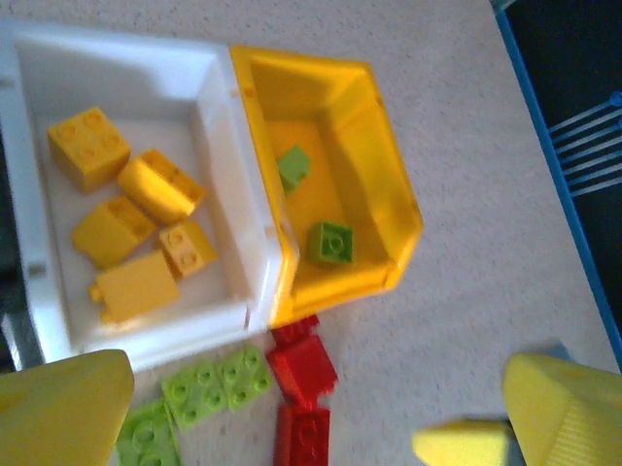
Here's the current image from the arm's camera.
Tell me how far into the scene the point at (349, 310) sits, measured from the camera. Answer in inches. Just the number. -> 12.8
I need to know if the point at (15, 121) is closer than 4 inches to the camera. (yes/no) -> No.
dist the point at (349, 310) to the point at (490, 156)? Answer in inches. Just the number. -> 12.3
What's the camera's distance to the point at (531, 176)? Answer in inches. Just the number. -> 21.0
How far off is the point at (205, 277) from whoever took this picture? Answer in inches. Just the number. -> 10.6
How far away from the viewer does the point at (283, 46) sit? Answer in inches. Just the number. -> 14.4
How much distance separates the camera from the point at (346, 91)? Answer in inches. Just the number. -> 12.3
